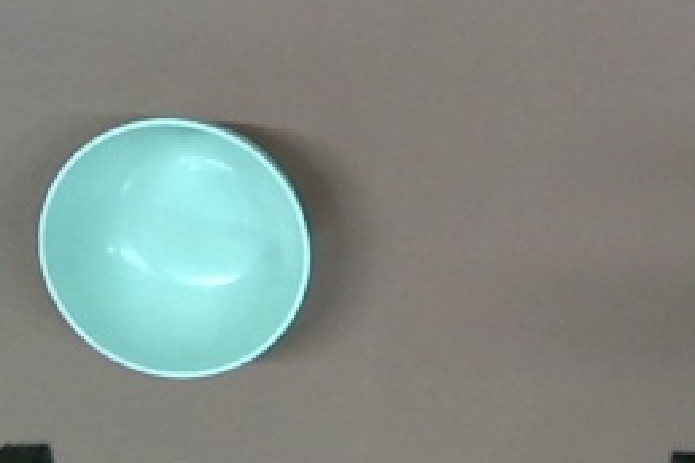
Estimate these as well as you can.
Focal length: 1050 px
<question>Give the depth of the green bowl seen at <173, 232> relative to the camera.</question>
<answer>I'd estimate 0.560 m.</answer>
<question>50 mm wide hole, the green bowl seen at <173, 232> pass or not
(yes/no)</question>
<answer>no</answer>
